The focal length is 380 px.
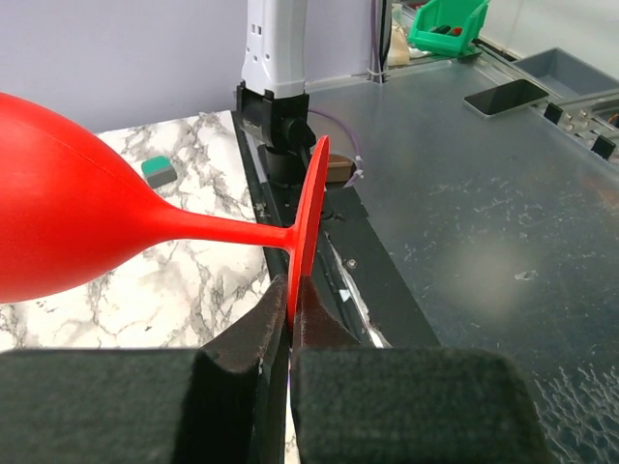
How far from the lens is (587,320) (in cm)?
38.9

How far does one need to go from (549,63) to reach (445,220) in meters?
2.412

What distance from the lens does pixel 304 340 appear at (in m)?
0.084

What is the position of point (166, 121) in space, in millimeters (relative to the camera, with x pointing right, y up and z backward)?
(-276, 218, -712)

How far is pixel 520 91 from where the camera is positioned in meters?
0.708

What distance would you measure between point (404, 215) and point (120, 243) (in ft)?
1.386

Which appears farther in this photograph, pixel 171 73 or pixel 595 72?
pixel 595 72

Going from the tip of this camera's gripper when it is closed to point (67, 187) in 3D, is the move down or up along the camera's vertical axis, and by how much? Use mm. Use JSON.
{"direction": "up", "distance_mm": 35}

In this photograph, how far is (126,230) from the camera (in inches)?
5.12

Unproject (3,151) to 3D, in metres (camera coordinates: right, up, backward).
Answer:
(-0.092, 0.025, -0.112)

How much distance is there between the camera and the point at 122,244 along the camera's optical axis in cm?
13.2

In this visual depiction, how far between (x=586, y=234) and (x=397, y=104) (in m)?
0.389

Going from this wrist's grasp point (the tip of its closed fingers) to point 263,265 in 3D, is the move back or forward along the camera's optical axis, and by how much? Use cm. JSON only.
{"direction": "forward", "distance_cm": 31.1}

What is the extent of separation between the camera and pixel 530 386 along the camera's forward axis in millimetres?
346

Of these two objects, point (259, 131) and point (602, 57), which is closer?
point (259, 131)

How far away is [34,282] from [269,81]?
0.345m

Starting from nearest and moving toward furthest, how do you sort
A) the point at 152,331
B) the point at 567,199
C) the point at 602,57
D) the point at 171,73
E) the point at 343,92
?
1. the point at 152,331
2. the point at 567,199
3. the point at 171,73
4. the point at 343,92
5. the point at 602,57

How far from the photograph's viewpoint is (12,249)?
11.7cm

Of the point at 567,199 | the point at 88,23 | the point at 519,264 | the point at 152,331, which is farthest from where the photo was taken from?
the point at 88,23

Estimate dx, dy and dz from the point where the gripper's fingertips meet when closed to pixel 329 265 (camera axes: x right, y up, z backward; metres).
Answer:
(0.027, -0.015, -0.305)

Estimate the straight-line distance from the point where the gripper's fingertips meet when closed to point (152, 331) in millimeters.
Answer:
314

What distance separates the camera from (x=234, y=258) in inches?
18.47

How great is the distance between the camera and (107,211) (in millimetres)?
126

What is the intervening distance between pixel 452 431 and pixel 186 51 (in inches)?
30.69

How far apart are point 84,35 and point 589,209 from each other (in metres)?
0.813

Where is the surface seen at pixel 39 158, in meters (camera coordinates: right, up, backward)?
(-0.084, 0.024, -0.115)

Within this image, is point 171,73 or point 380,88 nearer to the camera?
point 171,73
